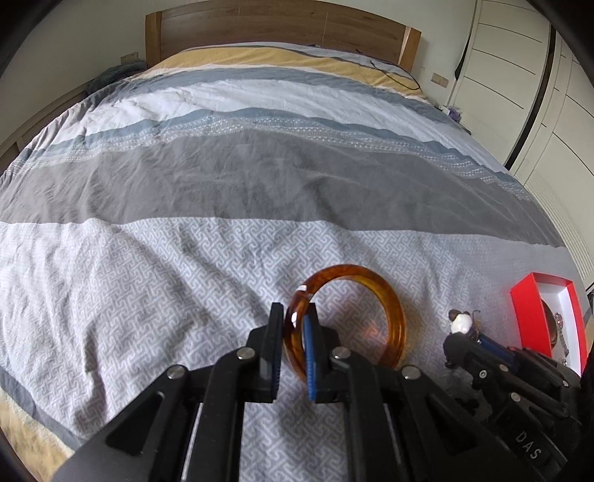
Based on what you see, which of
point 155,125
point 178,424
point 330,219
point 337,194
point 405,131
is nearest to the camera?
point 178,424

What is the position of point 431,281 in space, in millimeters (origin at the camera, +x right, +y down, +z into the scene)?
(112, 26, 161)

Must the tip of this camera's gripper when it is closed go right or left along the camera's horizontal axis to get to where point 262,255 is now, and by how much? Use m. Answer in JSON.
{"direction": "left", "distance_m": 0.021}

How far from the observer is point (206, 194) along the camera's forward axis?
0.183 meters

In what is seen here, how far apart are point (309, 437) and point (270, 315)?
70mm

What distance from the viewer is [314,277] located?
0.402 feet

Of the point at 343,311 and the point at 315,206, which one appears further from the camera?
the point at 315,206

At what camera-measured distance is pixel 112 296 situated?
0.116 metres

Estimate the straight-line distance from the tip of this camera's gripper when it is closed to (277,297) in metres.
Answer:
0.014

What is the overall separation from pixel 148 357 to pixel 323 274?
0.370ft

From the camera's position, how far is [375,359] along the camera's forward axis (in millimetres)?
121

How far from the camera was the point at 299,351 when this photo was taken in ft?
0.338

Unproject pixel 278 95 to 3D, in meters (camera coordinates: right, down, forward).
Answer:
(-0.034, -0.336, 0.412)

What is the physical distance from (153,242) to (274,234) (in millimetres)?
93

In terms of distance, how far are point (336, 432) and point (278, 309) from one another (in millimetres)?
76

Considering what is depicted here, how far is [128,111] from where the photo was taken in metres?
0.355

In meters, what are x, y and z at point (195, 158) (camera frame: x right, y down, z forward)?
(-0.108, -0.100, 0.218)

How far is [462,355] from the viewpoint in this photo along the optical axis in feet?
0.330

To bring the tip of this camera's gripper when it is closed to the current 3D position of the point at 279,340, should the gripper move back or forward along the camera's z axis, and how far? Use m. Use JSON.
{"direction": "back", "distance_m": 0.040}

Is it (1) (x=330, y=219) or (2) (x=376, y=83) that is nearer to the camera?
(1) (x=330, y=219)

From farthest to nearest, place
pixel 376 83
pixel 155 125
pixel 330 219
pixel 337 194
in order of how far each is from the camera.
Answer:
pixel 376 83 > pixel 155 125 > pixel 337 194 > pixel 330 219

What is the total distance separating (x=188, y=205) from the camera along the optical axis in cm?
17.4

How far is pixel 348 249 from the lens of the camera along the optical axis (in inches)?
6.59

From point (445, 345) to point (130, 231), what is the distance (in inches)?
9.91

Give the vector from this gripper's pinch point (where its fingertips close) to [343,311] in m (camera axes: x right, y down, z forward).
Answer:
(0.032, 0.005, 0.009)

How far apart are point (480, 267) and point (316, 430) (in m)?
0.211
